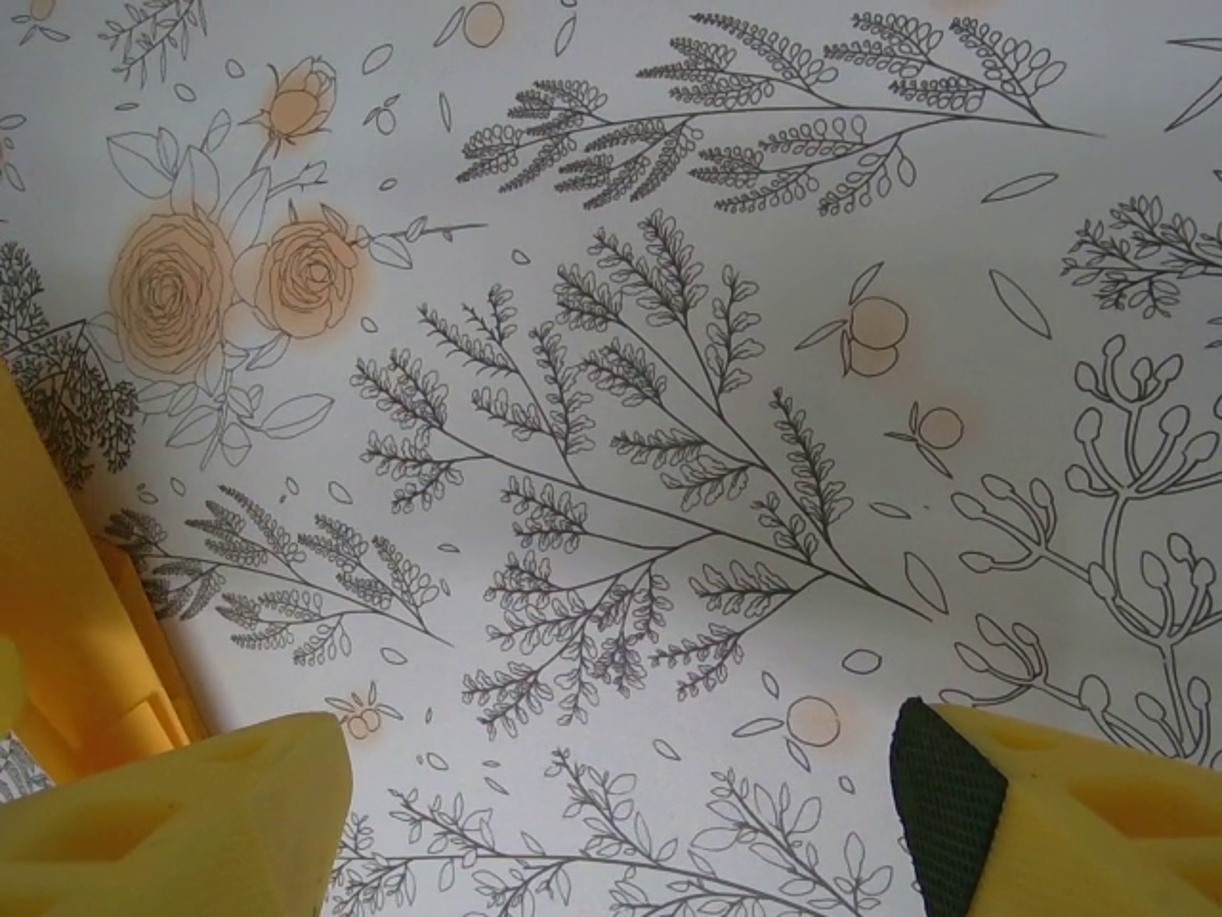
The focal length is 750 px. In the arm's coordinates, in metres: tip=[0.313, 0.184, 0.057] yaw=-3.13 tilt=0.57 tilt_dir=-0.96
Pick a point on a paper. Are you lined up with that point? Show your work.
Paper: pixel (596, 400)
Spot straight below the gripper: (707, 659)
Error right in the image ≈ -0.020 m
Error up in the image ≈ 0.048 m
Image right, in the arm's axes = (cos(yaw), sin(yaw)) = (cos(-3.13), sin(-3.13)) = (-1.000, -0.012)
Image up, in the arm's axes = (-sin(yaw), cos(yaw)) = (0.012, -1.000)
Move = error right * image right + error up * image up = -0.020 * (-1.000, -0.012) + 0.048 * (0.012, -1.000) = (0.021, -0.048) m
Target = tip + move = (0.313, 0.184) + (0.021, -0.048) = (0.334, 0.136) m
Length of the move = sqrt(0.021^2 + (-0.048)^2) = 0.052 m
Lined up (within 0.02 m)? 0.052 >= 0.02, so no
